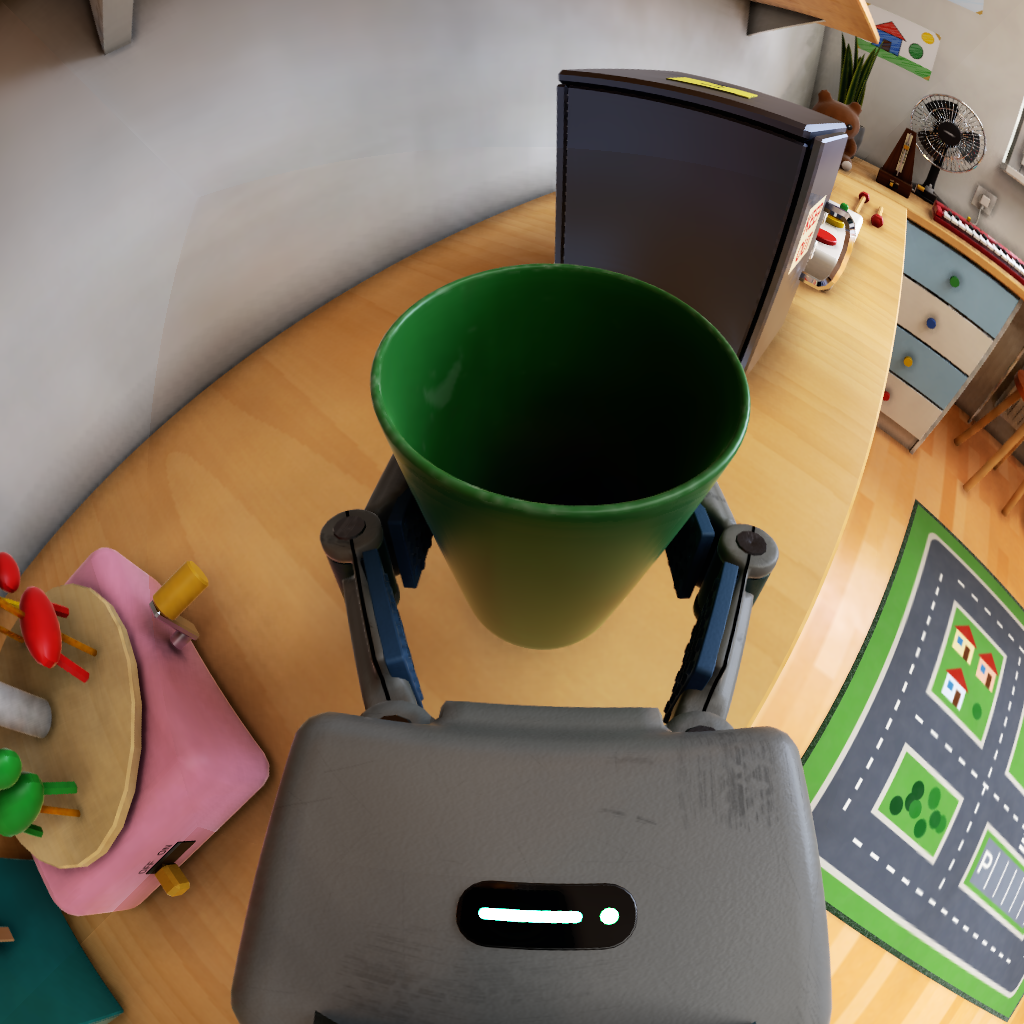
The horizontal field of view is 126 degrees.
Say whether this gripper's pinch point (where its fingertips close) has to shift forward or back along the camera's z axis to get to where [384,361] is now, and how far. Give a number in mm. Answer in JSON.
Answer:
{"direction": "back", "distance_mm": 50}

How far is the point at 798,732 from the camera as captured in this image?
2.594ft

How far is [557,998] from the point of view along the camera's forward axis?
0.093ft

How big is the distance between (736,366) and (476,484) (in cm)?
9.3

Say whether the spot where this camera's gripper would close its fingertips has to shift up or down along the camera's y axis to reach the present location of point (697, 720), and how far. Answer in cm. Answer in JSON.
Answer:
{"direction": "down", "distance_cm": 4.3}

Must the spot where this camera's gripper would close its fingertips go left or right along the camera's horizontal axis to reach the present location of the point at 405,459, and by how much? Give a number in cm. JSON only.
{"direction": "left", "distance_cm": 2.8}

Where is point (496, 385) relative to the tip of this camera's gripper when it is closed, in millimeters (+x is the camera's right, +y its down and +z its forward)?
(-16, -27, -7)

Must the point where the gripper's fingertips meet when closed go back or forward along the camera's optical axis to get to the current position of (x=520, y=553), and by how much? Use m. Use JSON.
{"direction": "back", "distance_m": 0.057}

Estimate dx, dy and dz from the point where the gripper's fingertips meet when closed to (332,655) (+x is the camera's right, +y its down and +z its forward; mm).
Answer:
(-96, 76, 65)

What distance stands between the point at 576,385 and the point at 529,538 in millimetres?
74

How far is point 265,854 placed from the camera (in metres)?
0.040

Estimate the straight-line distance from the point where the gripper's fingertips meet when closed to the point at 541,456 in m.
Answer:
0.024

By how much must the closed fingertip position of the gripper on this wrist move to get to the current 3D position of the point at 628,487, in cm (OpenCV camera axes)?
(2.6, 0.1, 0.9)

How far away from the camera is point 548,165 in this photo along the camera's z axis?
44.5cm

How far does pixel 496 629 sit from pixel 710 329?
0.105 meters

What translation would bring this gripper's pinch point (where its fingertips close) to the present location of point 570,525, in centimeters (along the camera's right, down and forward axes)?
(-0.3, 1.1, -6.8)

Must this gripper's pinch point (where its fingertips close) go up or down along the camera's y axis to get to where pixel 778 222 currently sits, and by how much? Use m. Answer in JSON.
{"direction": "up", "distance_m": 0.140}

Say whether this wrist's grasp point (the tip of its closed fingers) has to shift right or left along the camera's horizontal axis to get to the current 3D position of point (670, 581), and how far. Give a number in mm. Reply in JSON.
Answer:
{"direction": "right", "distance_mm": 65}

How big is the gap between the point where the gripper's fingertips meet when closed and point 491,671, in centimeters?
10.1

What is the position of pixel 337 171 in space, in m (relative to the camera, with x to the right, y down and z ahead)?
(-0.139, -0.271, 0.283)
